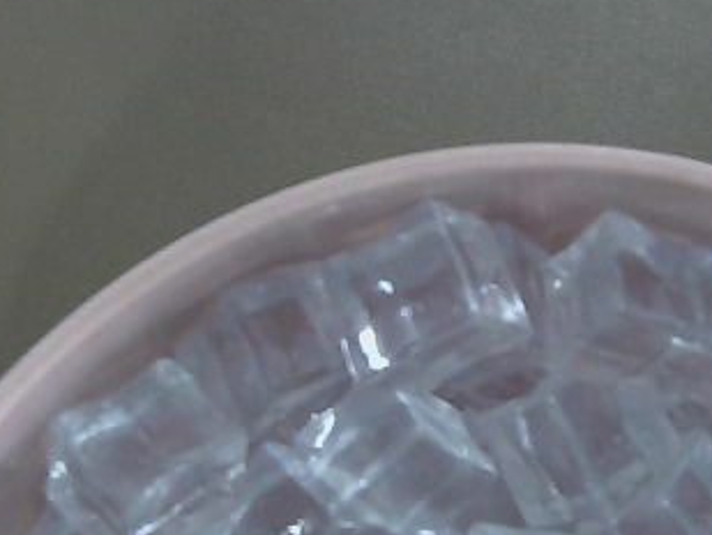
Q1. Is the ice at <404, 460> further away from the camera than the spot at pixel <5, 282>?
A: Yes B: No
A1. B

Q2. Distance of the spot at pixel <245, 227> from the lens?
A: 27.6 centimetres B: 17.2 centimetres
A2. B

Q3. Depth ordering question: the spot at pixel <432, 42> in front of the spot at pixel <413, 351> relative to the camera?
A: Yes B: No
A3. B

